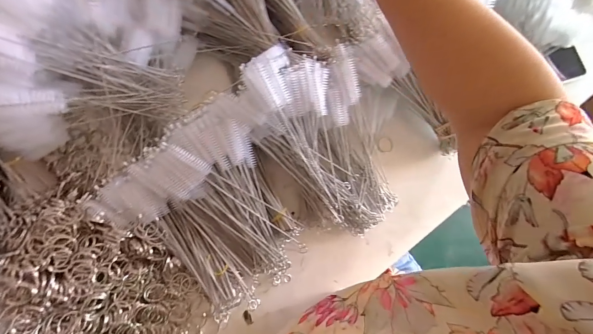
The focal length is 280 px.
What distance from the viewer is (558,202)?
6.78 inches

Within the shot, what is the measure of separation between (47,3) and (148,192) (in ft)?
0.682

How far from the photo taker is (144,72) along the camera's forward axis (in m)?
0.337

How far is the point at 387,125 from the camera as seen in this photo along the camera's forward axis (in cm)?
43.1

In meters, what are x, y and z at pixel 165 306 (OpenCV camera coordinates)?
(-0.160, 0.170, 0.348)

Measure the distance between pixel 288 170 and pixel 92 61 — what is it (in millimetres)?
247

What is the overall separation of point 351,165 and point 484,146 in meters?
0.178

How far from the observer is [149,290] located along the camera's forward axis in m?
0.347

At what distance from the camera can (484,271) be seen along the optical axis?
17.2 centimetres

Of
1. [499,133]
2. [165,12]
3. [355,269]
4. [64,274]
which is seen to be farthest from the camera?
[355,269]

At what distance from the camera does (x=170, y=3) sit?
35.7 centimetres

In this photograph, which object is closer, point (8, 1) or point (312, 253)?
point (8, 1)

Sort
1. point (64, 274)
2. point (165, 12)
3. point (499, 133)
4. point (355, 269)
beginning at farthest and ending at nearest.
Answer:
point (355, 269), point (165, 12), point (64, 274), point (499, 133)

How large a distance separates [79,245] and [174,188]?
0.397 ft

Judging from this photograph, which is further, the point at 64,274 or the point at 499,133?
the point at 64,274

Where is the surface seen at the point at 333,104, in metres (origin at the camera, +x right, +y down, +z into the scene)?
(0.048, -0.080, 0.368)

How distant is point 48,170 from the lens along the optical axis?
0.362 metres

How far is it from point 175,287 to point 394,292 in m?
0.267

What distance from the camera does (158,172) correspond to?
318 millimetres

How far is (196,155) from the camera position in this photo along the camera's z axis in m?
0.321

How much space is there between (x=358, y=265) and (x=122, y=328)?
0.305 metres

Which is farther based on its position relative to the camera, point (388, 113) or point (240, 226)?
point (388, 113)

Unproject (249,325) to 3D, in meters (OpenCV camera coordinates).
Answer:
(-0.061, 0.207, 0.372)
